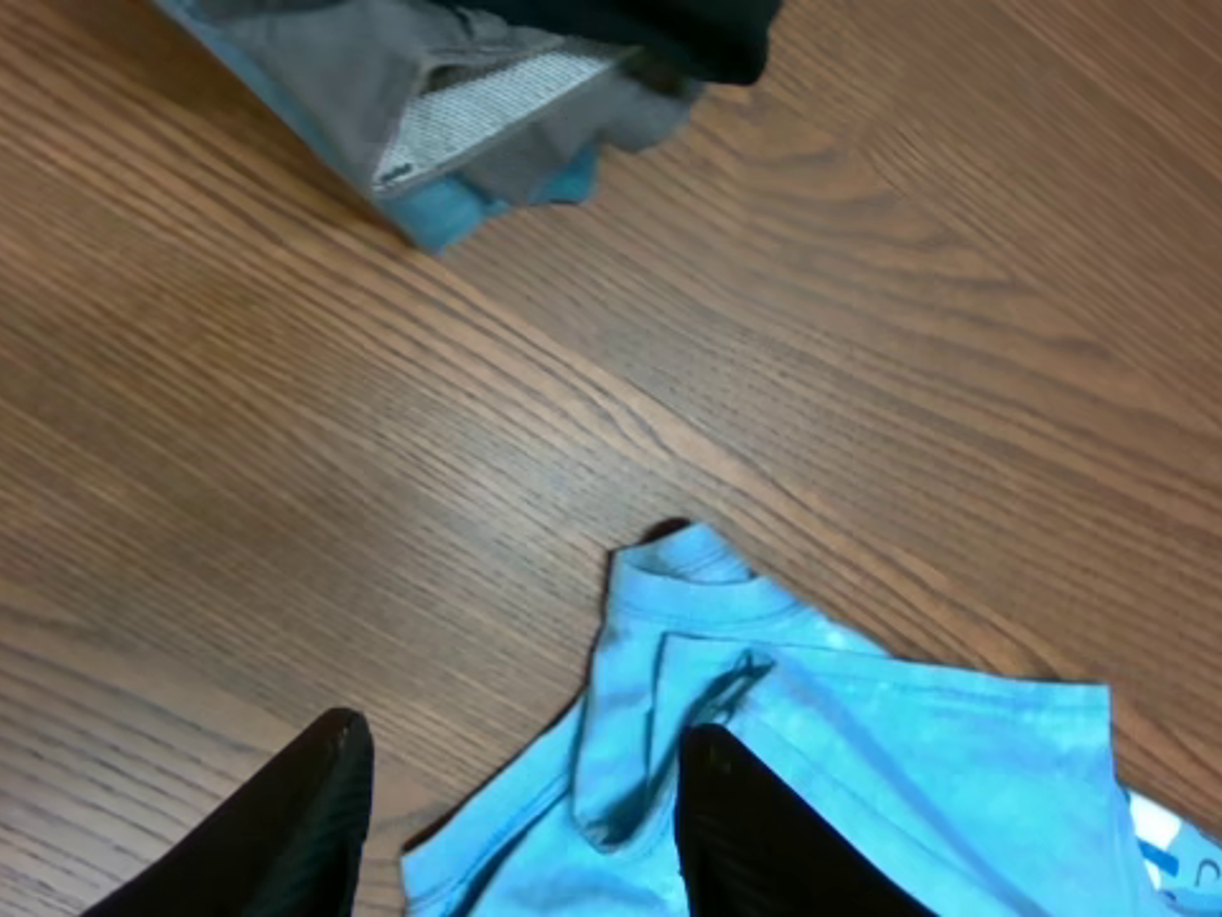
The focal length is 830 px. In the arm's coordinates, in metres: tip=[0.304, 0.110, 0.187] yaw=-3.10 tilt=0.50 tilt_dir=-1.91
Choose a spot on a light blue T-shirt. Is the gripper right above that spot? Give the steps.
Light blue T-shirt: at (948, 762)
Spot straight below the gripper: (414, 558)
Gap right in the image: about 0.208 m
Gap up in the image: about -0.084 m
Image right, in the arm's axes = (cos(yaw), sin(yaw)) = (cos(-3.10), sin(-3.10)) = (-0.999, -0.042)
Image up, in the arm's axes = (-sin(yaw), cos(yaw)) = (0.042, -0.999)
Move = gap right * image right + gap up * image up = 0.208 * (-0.999, -0.042) + (-0.084) * (0.042, -0.999) = (-0.211, 0.075) m
Goal = tip + move = (0.304, 0.110) + (-0.211, 0.075) = (0.093, 0.185) m
Length of the move = sqrt((-0.211)^2 + 0.075^2) = 0.224 m
Lined up (within 0.02 m)? 0.224 >= 0.02, so no
